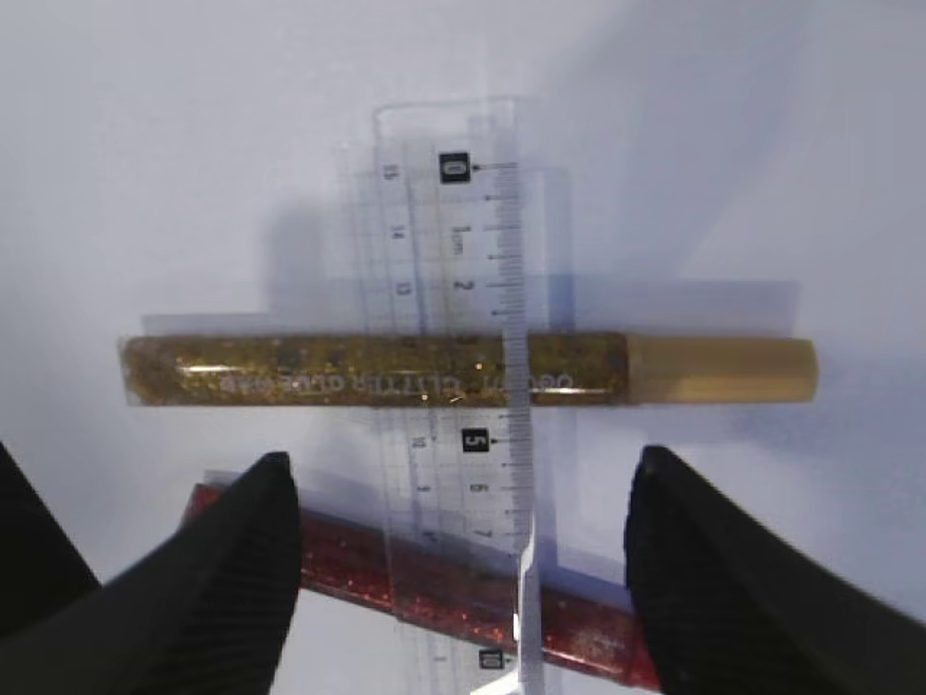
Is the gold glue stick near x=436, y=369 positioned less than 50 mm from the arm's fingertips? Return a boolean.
true
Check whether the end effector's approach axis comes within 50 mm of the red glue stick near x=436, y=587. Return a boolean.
true
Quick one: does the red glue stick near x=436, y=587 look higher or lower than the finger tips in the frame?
lower
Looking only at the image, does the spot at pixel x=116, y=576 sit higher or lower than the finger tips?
lower
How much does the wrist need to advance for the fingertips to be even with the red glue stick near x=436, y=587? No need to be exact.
~1 cm
